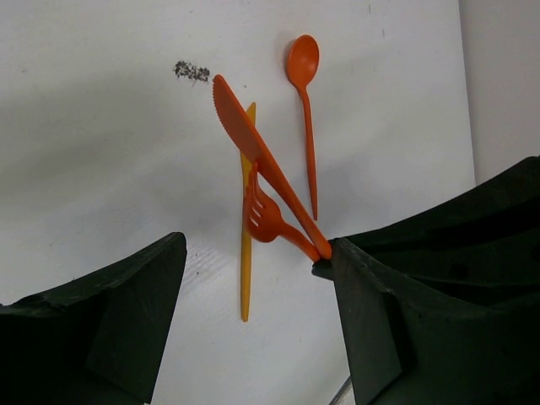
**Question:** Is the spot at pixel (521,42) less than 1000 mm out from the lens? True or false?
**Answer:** true

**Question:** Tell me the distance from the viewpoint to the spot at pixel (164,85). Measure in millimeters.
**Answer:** 230 mm

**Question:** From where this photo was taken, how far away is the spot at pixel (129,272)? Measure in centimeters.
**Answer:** 9.7 cm

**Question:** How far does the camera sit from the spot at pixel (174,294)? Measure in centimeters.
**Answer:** 13.7 cm

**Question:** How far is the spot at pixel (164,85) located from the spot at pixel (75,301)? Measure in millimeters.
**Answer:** 192 mm

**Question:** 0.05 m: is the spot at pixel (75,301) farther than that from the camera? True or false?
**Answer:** true

